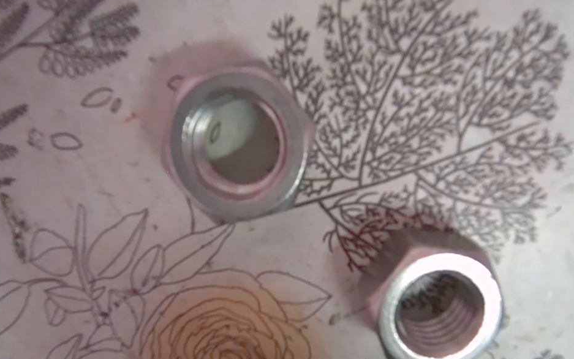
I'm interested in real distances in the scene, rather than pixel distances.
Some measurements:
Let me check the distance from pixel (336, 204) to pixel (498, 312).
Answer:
about 3.5 cm
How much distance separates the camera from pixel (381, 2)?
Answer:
about 7.6 cm
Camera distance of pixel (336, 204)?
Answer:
about 8.2 cm
